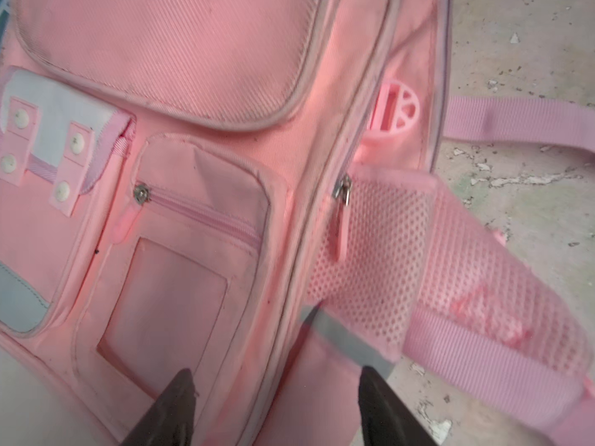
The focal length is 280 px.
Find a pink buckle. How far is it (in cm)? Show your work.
Position in the image: (79, 150)
Edge pixels: (61, 211), (85, 127)
Apparent size = √((85 - 61)² + (211 - 127)²) = 87 px
Real size ≈ 5.6 cm
Distance from the camera = focal length · real size / apparent size = 280 · 5.6 / 87 = 18.0 cm
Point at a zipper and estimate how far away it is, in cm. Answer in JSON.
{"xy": [199, 213], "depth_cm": 15.7}
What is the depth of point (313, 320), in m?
0.148
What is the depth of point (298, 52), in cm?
13.7
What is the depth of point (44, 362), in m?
0.201
